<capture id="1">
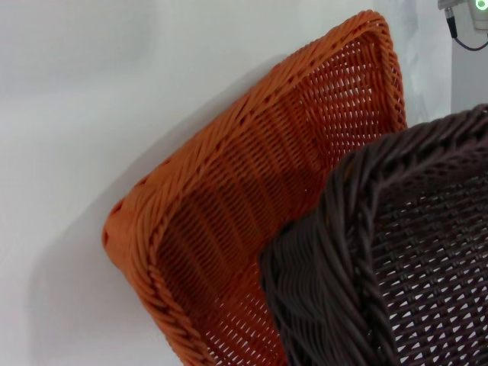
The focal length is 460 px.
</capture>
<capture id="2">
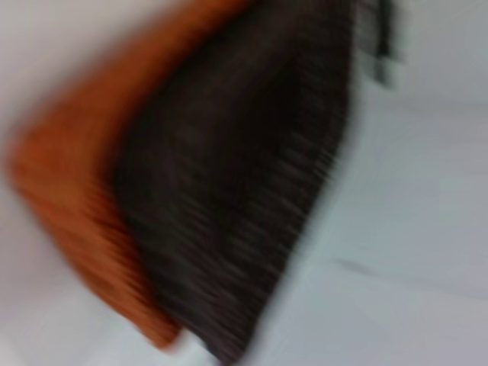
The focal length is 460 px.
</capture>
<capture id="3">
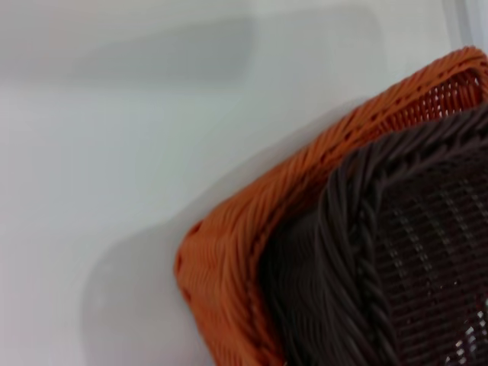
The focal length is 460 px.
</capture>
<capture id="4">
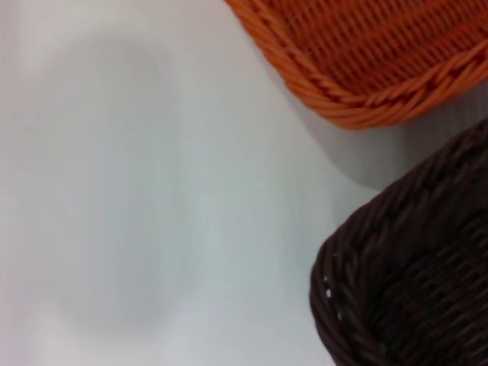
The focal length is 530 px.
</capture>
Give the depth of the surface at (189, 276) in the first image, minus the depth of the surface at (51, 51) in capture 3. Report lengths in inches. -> 5.4 inches
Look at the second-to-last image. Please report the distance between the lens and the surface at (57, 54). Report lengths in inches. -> Roughly 8.8 inches
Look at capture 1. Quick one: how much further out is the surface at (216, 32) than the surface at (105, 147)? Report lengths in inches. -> Roughly 2.1 inches
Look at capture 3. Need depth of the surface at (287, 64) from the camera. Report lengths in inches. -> Roughly 12.9 inches
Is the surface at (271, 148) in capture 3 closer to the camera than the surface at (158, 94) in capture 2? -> No
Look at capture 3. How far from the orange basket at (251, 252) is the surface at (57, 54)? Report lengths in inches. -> Roughly 5.3 inches
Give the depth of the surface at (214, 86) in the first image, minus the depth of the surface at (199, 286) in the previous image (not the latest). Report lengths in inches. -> 5.7 inches
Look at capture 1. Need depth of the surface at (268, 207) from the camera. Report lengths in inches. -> Roughly 16.4 inches
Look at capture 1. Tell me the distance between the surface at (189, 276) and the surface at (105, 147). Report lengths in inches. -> Roughly 4.7 inches
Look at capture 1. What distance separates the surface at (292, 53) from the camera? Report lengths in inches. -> Roughly 16.7 inches
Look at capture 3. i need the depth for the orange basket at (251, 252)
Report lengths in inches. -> Roughly 7.4 inches
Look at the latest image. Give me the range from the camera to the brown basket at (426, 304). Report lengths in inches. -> Roughly 10.9 inches
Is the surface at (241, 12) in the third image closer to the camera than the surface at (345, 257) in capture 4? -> No
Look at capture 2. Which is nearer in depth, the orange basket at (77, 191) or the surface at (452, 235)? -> The orange basket at (77, 191)
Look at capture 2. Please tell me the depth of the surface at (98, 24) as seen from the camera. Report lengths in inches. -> Roughly 12.1 inches
